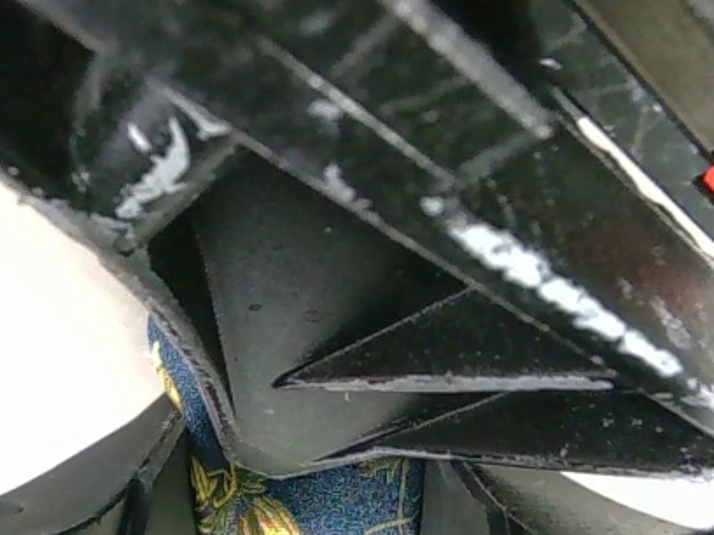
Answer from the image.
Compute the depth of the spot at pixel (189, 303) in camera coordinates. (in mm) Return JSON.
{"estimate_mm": 67}
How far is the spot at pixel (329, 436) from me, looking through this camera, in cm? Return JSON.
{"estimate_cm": 10.2}
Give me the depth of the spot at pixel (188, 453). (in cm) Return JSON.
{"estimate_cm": 10.9}
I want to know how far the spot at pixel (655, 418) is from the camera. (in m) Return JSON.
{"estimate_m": 0.073}
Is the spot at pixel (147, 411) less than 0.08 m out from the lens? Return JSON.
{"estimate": false}
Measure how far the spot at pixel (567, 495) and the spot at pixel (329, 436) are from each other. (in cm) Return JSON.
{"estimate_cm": 3.6}
